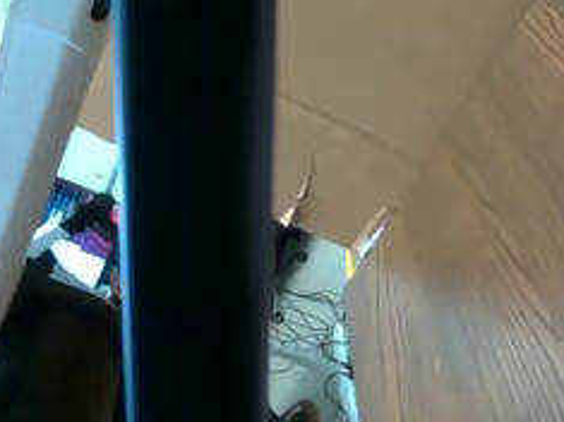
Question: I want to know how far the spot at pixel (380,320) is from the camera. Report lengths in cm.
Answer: 85.1 centimetres

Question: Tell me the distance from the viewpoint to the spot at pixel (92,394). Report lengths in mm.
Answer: 339 millimetres

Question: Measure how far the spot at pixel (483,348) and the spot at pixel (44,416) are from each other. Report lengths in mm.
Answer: 422 millimetres

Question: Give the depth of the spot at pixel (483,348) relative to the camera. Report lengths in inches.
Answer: 25.5 inches

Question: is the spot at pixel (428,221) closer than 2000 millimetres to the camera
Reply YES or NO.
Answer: YES

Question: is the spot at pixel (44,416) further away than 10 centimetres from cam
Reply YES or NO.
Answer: YES

